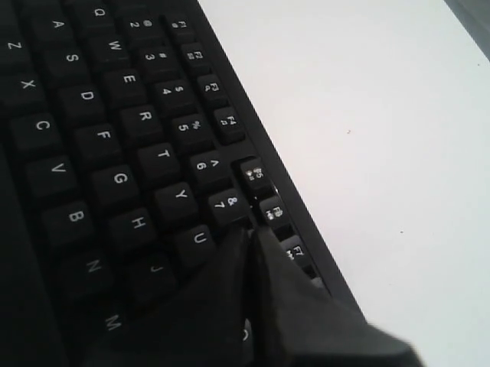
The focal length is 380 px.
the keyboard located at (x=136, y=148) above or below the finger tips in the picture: above
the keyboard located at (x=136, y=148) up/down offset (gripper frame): 0.027 meters up
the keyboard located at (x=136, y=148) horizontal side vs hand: left
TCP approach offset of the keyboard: 0.046 meters
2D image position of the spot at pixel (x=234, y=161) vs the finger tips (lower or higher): higher
